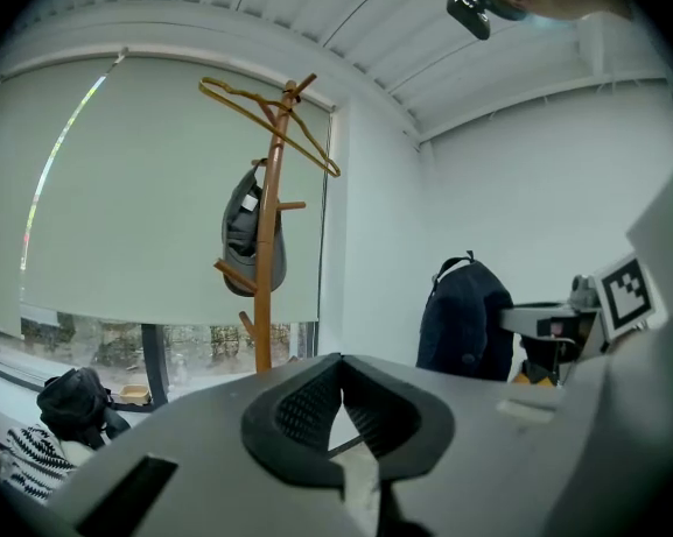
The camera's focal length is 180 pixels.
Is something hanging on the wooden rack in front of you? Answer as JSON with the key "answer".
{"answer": "yes"}
point column 329, row 242 or point column 406, row 289 nearer to camera
Point column 329, row 242
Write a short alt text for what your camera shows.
A wrist-camera view past black gripper fingers toward a wooden coat rack in a bright, white-walled room.
Which is further off, the navy bag located at column 464, row 317 or point column 405, row 285?
Point column 405, row 285
Tell me how far into the scene the point located at column 268, row 239 sits, measured from the camera.
Approximately 33.0 cm
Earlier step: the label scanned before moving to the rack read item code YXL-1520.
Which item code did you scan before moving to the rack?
YXL-1520
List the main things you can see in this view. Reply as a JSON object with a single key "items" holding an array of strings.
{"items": ["wooden coat rack", "yellowish hanger", "grey cap", "window blind", "dark navy backpack", "black bag", "black-and-white patterned fabric", "black-and-white square marker", "black gripper fingers"]}
